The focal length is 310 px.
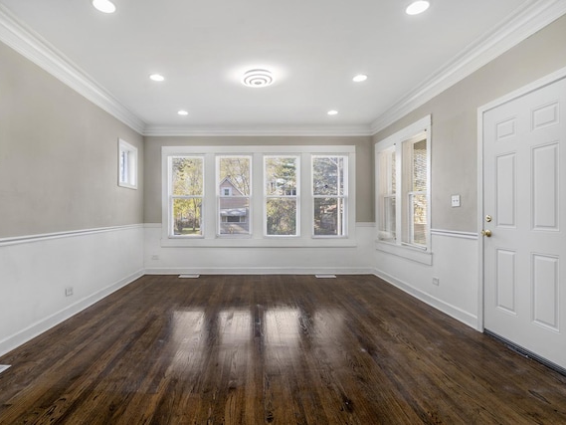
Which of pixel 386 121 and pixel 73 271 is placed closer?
pixel 73 271

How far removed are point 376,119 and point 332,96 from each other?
152cm

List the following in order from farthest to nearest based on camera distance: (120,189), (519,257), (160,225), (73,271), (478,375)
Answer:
(160,225), (120,189), (73,271), (519,257), (478,375)

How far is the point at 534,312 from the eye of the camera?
256 centimetres

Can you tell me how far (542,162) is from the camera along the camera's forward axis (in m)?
2.48

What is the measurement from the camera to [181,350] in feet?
8.48

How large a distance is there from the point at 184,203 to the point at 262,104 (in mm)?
2469

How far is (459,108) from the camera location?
11.3 feet

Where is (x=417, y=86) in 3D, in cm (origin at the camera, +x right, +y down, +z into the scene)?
(172, -162, 400)

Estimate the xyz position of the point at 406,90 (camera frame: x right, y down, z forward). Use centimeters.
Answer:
(164, -164, 415)

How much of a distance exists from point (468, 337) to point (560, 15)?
273 cm

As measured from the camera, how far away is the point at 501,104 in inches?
113

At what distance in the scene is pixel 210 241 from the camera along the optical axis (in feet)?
18.8

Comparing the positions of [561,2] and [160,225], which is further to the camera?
[160,225]

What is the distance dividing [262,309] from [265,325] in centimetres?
56

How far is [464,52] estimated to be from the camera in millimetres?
3143

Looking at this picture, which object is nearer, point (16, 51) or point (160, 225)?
point (16, 51)

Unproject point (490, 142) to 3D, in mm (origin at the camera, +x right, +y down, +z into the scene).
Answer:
(1985, -667, 3002)

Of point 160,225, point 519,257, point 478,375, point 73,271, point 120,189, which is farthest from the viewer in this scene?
point 160,225

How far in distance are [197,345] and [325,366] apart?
1133 millimetres

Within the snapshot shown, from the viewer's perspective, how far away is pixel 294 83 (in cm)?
383

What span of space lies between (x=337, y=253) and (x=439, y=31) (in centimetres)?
392

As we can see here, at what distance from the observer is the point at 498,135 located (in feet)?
9.56
